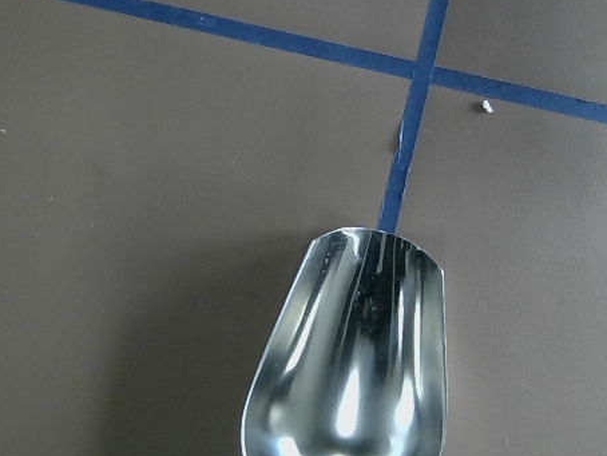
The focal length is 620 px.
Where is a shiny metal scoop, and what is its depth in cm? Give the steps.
Location: (348, 397)
Edges: (252, 387), (445, 387)
Span in the image = 445 - 252 = 193 px
Physical span ≈ 9.8 cm
Depth = focal length × physical span / span in the image = 620 × 9.8 / 193 = 31.5 cm
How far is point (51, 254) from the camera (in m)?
0.335
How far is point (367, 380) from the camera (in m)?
0.315
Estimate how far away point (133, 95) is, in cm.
33.7
